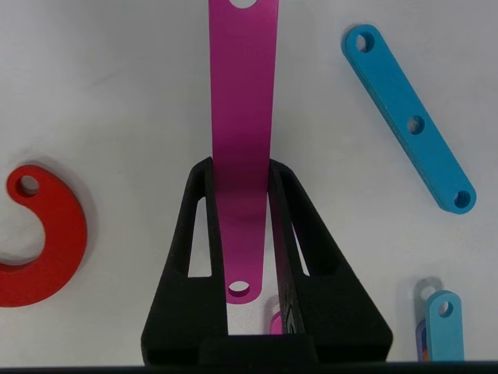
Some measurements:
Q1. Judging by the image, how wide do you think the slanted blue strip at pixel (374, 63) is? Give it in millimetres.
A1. 19 mm

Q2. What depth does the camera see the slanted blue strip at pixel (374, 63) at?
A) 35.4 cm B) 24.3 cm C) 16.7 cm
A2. C)

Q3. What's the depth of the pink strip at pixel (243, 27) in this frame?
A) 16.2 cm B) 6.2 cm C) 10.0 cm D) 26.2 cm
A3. C)

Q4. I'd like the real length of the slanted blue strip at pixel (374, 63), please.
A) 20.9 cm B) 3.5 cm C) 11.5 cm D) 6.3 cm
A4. C)

